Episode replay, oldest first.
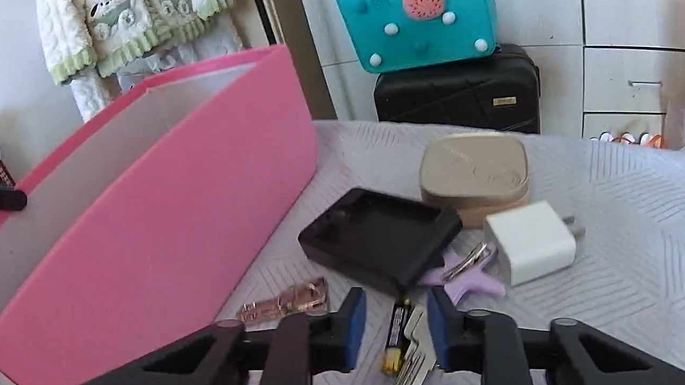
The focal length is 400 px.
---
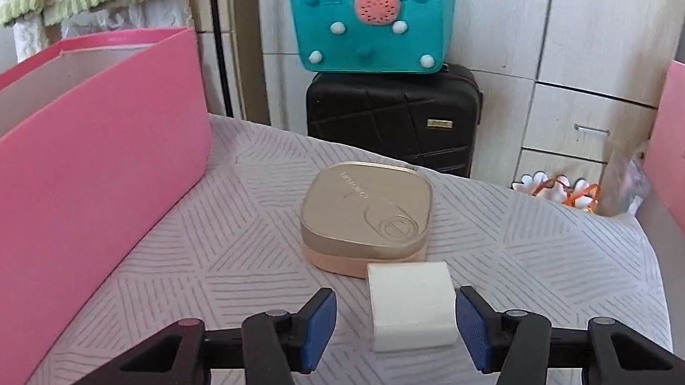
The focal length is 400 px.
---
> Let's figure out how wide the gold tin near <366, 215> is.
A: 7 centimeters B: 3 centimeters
A
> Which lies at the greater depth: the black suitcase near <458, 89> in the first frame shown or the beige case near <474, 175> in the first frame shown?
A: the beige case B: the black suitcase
B
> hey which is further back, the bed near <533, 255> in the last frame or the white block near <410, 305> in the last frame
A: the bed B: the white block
A
